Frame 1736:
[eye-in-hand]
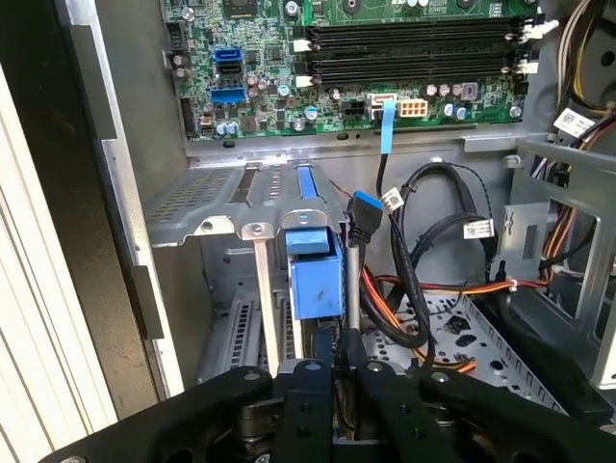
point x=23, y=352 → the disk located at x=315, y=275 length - 13.5 inches
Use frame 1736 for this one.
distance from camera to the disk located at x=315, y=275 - 6.2 inches
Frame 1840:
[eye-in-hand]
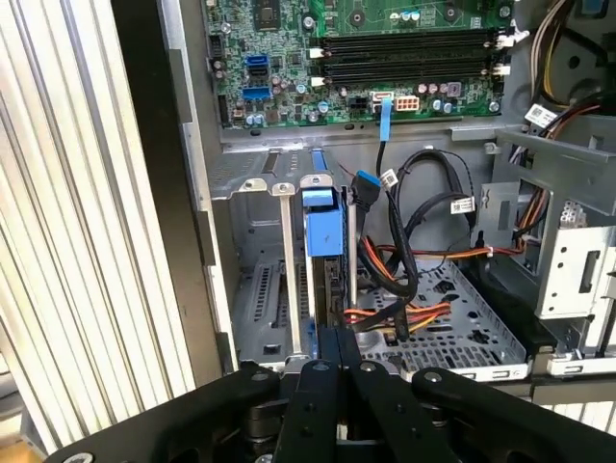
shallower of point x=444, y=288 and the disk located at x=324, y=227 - The disk located at x=324, y=227
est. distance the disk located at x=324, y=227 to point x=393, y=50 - 7.2 inches
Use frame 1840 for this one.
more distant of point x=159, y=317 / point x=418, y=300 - Point x=418, y=300
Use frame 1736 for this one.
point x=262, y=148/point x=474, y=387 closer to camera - Point x=474, y=387
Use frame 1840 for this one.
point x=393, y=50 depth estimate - 12.2 inches
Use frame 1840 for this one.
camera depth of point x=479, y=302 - 12.9 inches
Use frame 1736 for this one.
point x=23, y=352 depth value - 13.8 inches
